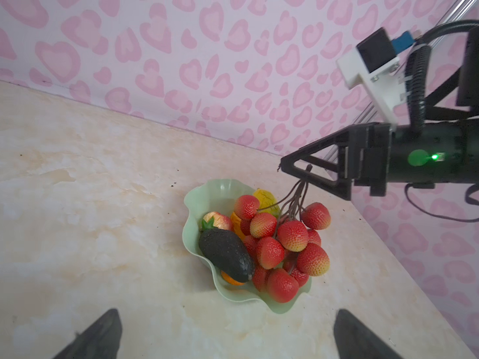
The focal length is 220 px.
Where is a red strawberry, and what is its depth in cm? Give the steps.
Location: (315, 214)
Endpoints: (307, 206), (326, 227)
Apparent size = √((326 − 307)² + (227 − 206)²) = 28 px
Actual size ≈ 3.8 cm
Distance from the camera = focal length × actual size / apparent size = 220 × 3.8 / 28 = 29.9 cm
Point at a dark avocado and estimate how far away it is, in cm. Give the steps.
Location: (221, 246)
Endpoints: (205, 230), (252, 276)
Apparent size = √((252 − 205)² + (276 − 230)²) = 66 px
Actual size ≈ 8.6 cm
Distance from the camera = focal length × actual size / apparent size = 220 × 8.6 / 66 = 28.7 cm
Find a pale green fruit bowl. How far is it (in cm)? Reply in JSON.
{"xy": [215, 197], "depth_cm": 38.2}
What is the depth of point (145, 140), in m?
0.484
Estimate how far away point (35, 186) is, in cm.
30.5
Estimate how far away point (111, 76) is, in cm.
48.8
